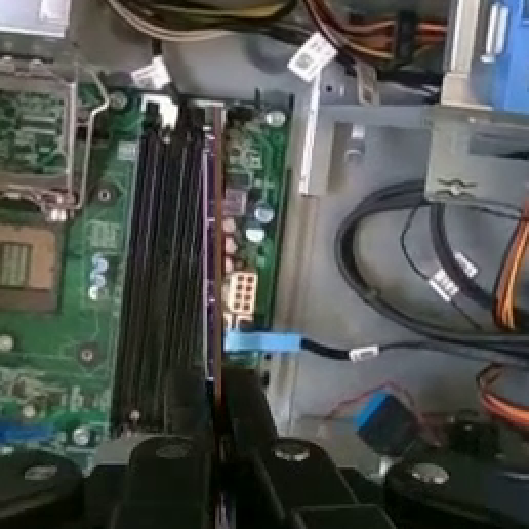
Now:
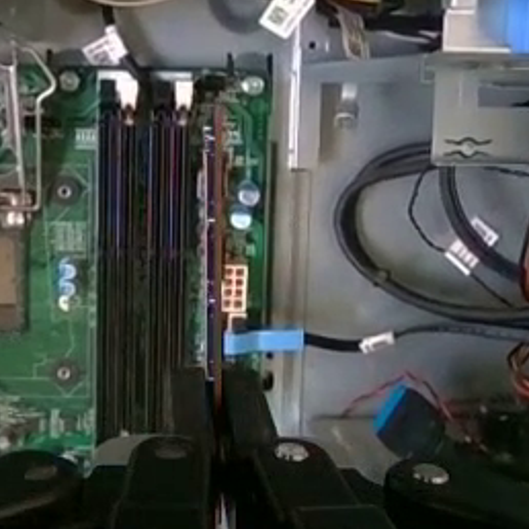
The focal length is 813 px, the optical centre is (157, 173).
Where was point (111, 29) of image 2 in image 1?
[158, 59]
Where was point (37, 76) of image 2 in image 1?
[91, 94]
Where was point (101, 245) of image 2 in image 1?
[131, 244]
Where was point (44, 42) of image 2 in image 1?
[98, 64]
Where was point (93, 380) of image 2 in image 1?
[112, 364]
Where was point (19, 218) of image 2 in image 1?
[62, 215]
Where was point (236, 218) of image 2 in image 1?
[251, 232]
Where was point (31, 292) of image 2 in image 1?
[66, 280]
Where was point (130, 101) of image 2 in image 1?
[170, 122]
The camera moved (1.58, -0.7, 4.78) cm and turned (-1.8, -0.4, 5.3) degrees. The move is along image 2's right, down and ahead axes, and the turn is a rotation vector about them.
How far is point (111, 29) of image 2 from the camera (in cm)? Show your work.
Same point in image 1: (158, 59)
Lens distortion: small
Corrected for the turn = (158, 59) rotated by (1.8, 0.4, -5.3) degrees = (152, 33)
Disparity in x = 152 - 111 = 41 px
Pixels from centre = 152 - 157 = -5 px
Depth = (focal length * move right - pixels from centre * move ahead) / disparity = (813 * 1.58 - (-5) * 4.78) / 41 = (1284.54 - (-23.9)) / 41 = 1308.44 / 41 = 31.9 cm
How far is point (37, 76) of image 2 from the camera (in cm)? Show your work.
Same point in image 1: (91, 94)
Lens distortion: small
Corrected for the turn = (91, 94) rotated by (1.8, 0.4, -5.3) degrees = (88, 74)
Disparity in x = 88 - 37 = 51 px
Pixels from centre = 88 - 157 = -69 px
Depth = (focal length * move right - pixels from centre * move ahead) / disparity = (813 * 1.58 - (-69) * 4.78) / 51 = (1284.54 - (-329.82)) / 51 = 1614.36 / 51 = 31.7 cm
